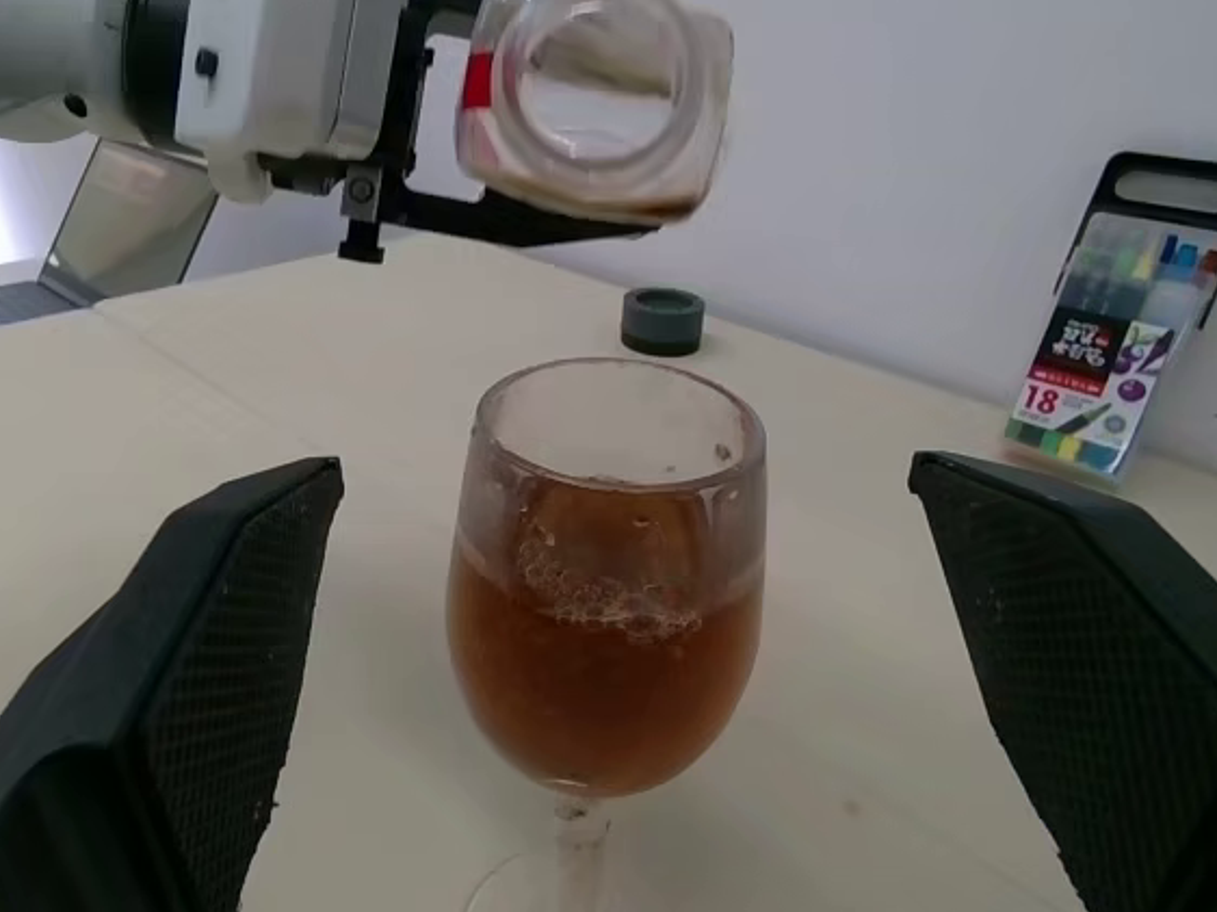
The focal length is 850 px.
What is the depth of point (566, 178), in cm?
16.3
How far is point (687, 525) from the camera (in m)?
0.158
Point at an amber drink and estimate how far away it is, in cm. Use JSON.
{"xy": [607, 663], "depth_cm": 16.0}
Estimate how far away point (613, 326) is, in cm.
71.9
